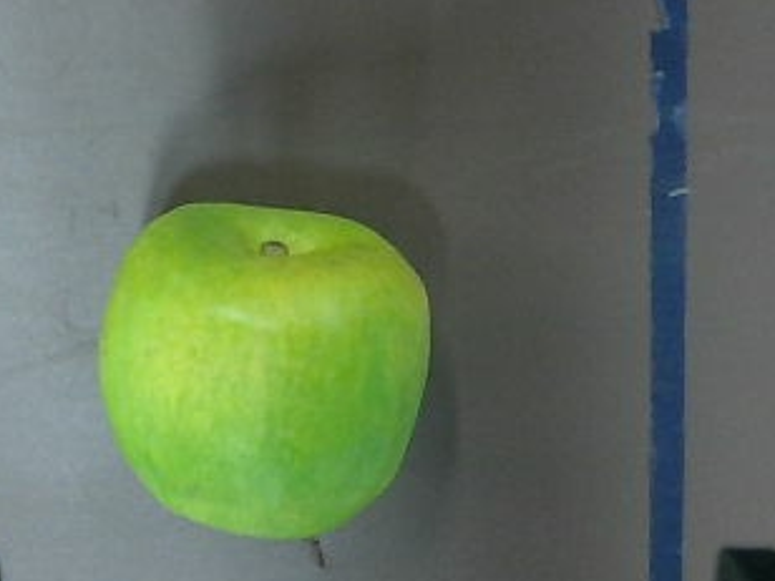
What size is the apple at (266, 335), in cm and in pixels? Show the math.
True span ≈ 7.4 cm
Endpoints: (240, 532), (283, 210)
Apparent span = √((283 − 240)² + (532 − 210)²) = 325 px
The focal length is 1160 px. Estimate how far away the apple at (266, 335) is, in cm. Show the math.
Depth = focal length × true span ÷ apparent span = 1160 × 7.4 ÷ 325 = 26.4 cm
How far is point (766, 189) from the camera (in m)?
0.28
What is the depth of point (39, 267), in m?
0.28
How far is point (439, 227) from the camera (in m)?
0.28
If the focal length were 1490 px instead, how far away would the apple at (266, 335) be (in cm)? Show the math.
Depth = focal length × true span ÷ apparent span = 1490 × 7.4 ÷ 325 = 33.9 cm
